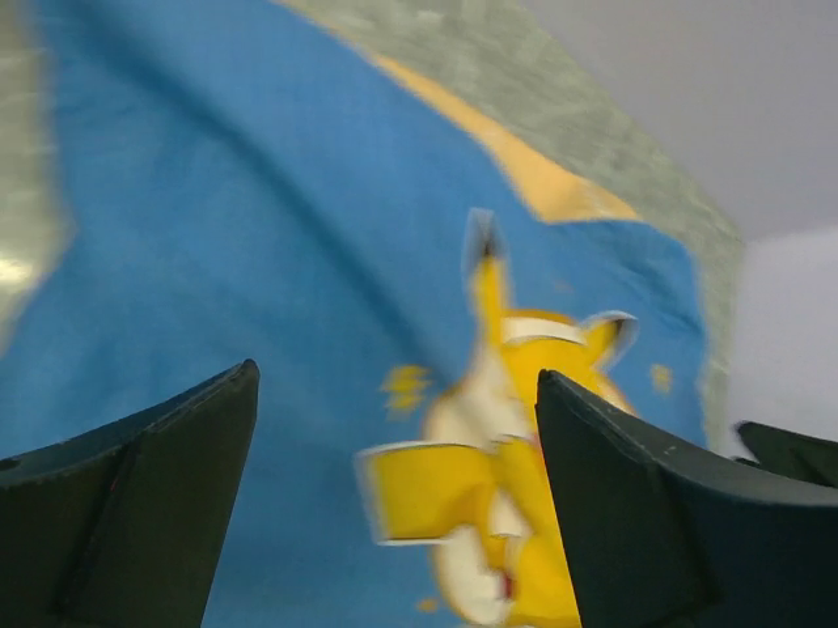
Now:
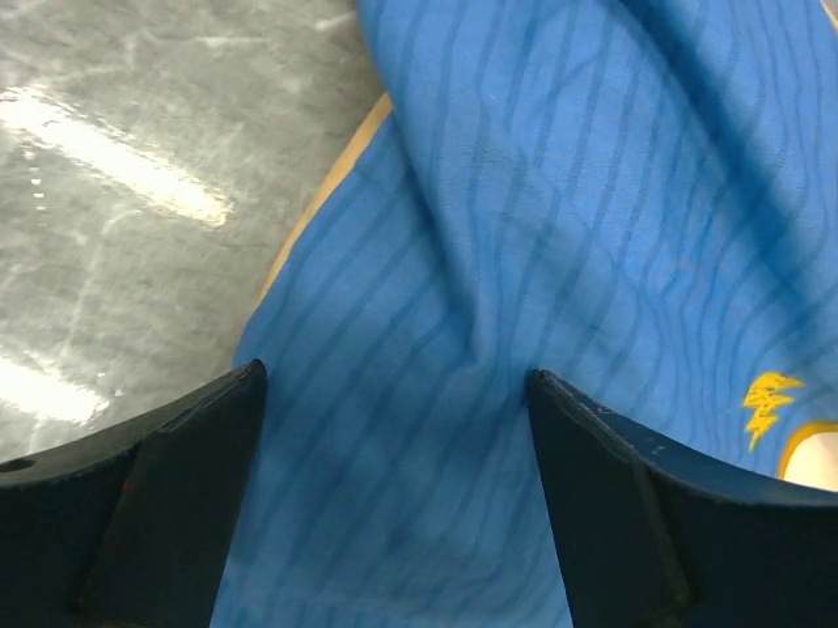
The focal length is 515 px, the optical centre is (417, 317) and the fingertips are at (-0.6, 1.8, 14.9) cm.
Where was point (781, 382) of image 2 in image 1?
[419, 371]
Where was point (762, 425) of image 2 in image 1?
[407, 403]
